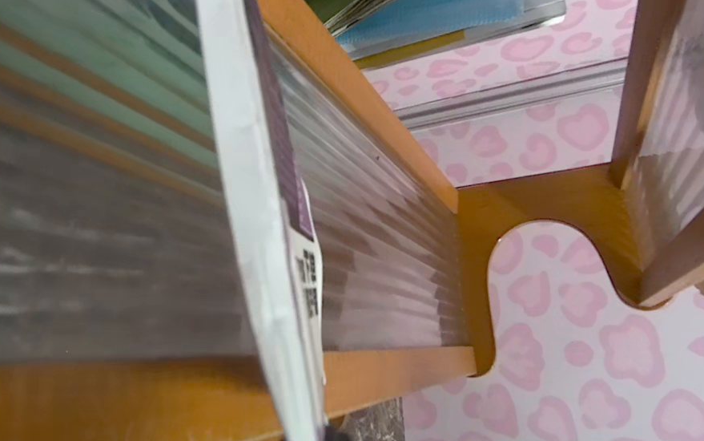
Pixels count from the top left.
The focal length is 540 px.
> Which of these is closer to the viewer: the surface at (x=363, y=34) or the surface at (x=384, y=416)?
surface at (x=363, y=34)
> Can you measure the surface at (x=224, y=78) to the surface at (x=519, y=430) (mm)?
856
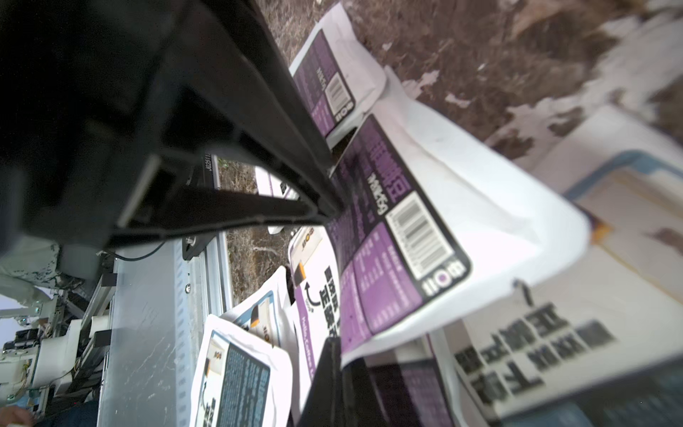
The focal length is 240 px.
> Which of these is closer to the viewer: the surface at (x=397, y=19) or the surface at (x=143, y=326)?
surface at (x=397, y=19)
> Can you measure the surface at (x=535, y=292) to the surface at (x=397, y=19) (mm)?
143
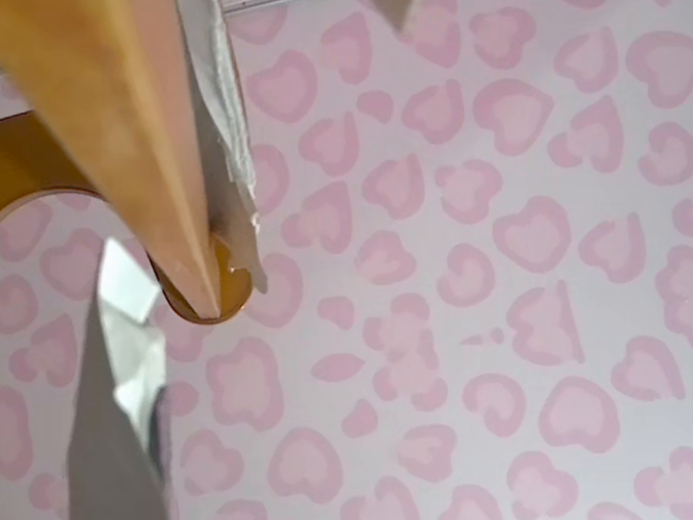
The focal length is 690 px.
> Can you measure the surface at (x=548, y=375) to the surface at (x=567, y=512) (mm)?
121
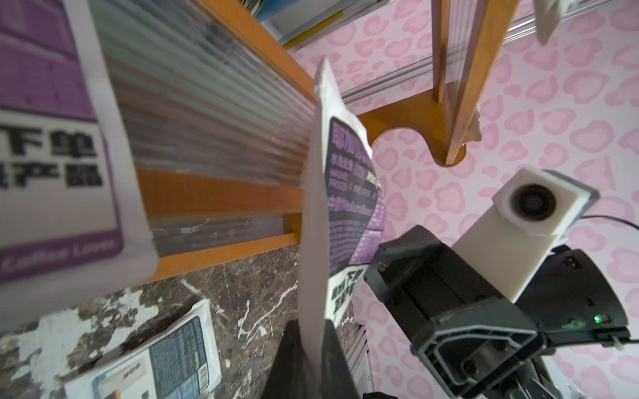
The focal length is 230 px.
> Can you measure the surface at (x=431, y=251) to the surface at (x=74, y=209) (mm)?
201
